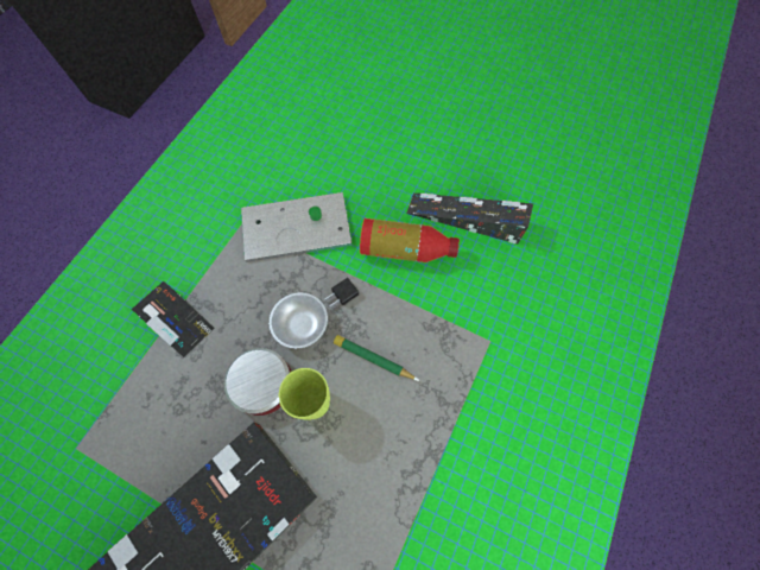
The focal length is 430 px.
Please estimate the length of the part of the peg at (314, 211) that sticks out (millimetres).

12

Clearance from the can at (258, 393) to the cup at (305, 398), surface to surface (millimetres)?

8

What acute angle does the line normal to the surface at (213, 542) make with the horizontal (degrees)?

90

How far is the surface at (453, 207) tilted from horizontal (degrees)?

16

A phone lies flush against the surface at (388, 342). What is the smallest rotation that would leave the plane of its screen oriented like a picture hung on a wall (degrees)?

90

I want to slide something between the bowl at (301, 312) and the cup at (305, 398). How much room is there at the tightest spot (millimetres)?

46

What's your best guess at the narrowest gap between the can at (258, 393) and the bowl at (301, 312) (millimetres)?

13

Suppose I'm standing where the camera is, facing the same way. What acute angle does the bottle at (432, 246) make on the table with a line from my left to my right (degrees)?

8

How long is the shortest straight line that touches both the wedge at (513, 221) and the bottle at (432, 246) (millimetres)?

33

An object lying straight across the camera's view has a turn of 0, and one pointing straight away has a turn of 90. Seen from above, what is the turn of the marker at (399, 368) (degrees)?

27

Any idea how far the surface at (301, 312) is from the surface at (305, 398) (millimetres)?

122

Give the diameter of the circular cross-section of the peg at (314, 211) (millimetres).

20

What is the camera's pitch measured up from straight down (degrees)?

23

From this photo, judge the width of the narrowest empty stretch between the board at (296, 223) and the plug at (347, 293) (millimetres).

59

